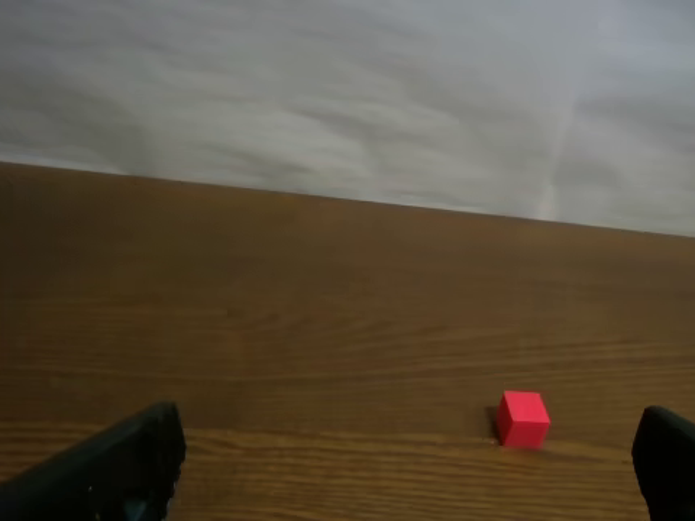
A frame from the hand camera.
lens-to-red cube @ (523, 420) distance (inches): 12.0
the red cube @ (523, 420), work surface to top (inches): 1.0
